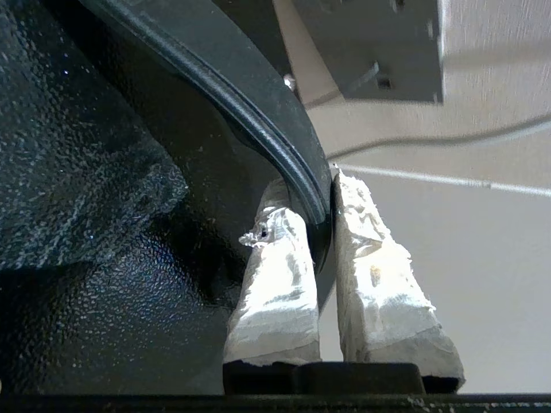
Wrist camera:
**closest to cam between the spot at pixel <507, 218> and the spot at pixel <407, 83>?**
spot at pixel <407, 83>

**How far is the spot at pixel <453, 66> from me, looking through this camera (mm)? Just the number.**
253

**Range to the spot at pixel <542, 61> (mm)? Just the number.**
229

